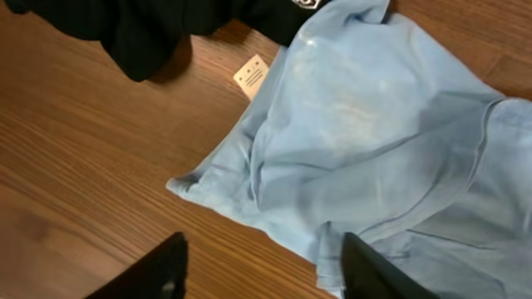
Your fingertips get to the black garment at 139,27 if you move the hand 8.4 centimetres left, 6.7 centimetres up and 12.5 centimetres forward.
The off-center distance of the blue cloth at 352,153 from the gripper centerline is 6.2 centimetres right.
To be level with the blue cloth at 352,153, the gripper must still advance 10.3 centimetres.
